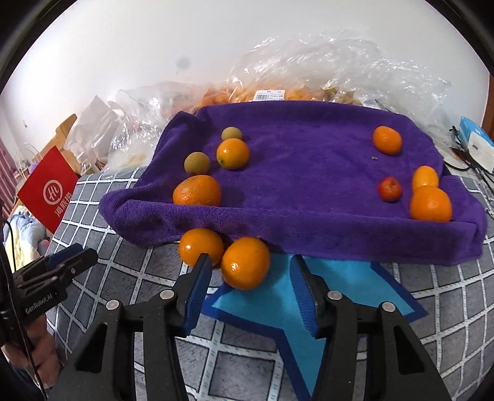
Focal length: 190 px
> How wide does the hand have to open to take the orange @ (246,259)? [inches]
1.2 inches
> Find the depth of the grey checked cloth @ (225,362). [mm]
90 millimetres
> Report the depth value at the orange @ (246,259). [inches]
4.4 inches
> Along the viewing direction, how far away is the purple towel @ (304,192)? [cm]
16.4 centimetres
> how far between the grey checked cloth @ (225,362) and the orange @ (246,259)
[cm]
7.0 centimetres
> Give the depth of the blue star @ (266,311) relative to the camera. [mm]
113 millimetres
